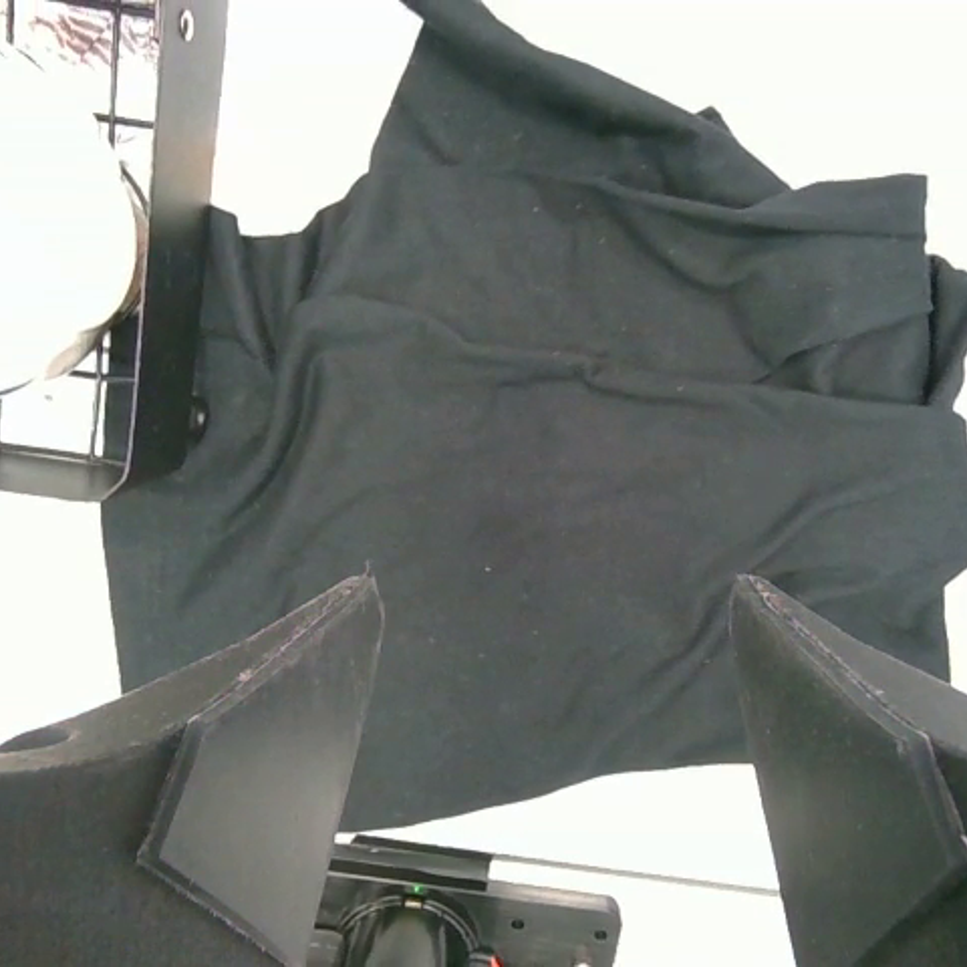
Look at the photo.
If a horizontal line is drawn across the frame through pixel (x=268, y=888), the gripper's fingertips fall above it.
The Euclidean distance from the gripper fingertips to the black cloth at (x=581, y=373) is 17.4 centimeters.
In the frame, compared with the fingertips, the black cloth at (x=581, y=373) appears higher.
